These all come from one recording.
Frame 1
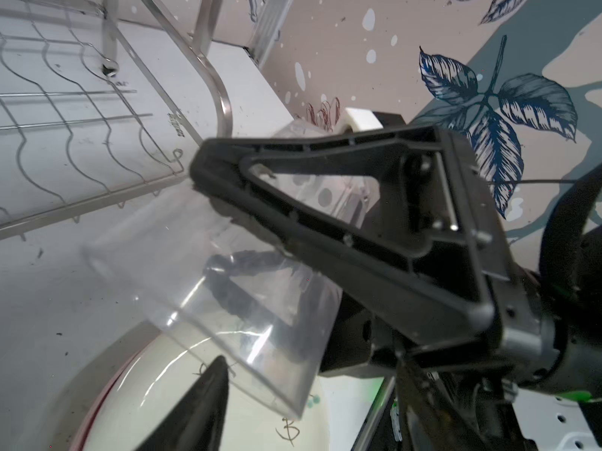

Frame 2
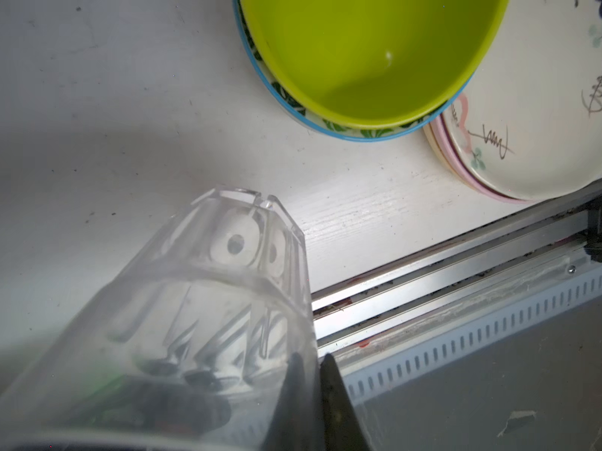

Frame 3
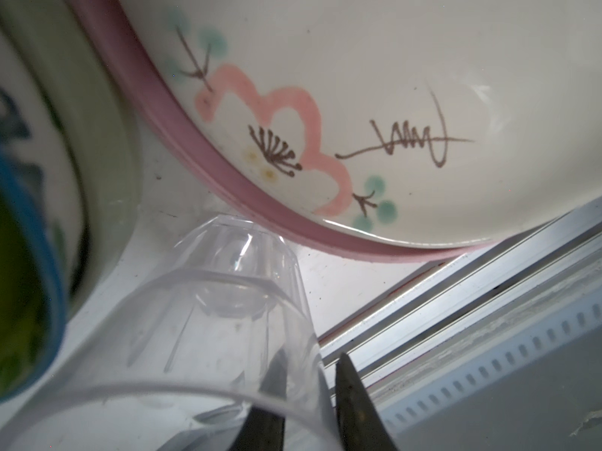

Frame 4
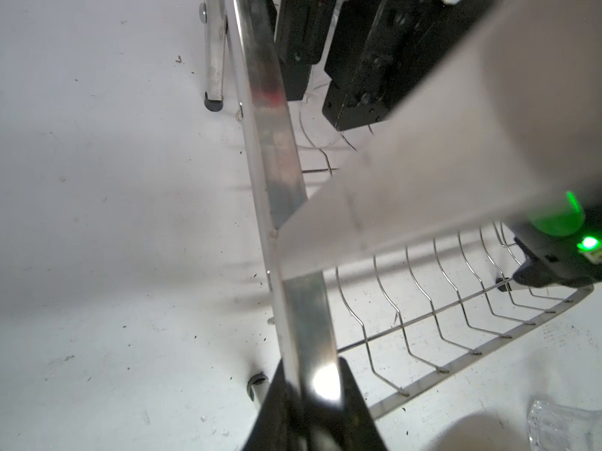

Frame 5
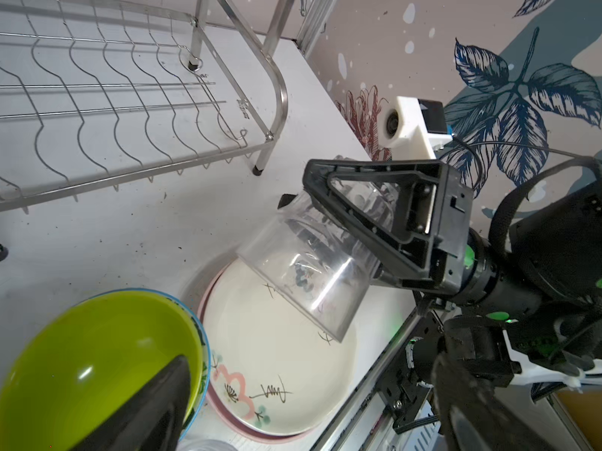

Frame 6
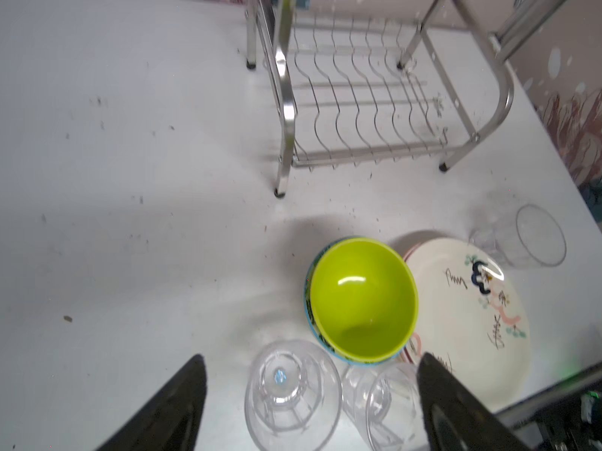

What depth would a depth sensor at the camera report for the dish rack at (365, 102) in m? I'd say 0.466 metres.
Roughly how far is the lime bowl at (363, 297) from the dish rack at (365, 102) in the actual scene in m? Around 0.345 metres, point to point.
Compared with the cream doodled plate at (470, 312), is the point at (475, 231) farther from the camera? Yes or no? yes
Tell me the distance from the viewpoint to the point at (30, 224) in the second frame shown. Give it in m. Around 0.185 metres.
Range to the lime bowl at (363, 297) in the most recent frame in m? I'd say 0.291 metres.
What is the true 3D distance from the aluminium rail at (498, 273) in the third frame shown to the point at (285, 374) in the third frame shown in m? approx 0.157 metres
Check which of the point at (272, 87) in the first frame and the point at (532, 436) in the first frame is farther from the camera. My answer is the point at (272, 87) in the first frame.
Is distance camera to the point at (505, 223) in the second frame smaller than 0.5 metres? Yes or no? yes
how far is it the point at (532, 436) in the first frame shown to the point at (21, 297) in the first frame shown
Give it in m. Just about 0.464 metres.
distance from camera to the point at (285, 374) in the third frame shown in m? Depth: 0.076 metres.
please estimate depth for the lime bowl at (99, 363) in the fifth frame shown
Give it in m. 0.208 metres or so.
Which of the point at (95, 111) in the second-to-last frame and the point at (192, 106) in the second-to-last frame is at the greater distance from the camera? I think the point at (192, 106) in the second-to-last frame.
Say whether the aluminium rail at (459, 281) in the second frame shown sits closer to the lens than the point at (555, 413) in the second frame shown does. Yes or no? yes
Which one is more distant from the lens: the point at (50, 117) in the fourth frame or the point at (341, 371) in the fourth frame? That's the point at (50, 117) in the fourth frame.
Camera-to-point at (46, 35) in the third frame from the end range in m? 0.201 metres.
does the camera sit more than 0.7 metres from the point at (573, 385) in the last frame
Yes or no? no
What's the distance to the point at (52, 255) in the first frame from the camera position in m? Close to 0.247 metres.
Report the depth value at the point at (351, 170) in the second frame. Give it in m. Close to 0.210 metres.
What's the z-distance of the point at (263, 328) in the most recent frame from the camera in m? Maybe 0.313 metres.
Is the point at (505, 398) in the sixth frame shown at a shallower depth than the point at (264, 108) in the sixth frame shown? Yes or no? yes
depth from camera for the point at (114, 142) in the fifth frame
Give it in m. I'd estimate 0.350 metres.
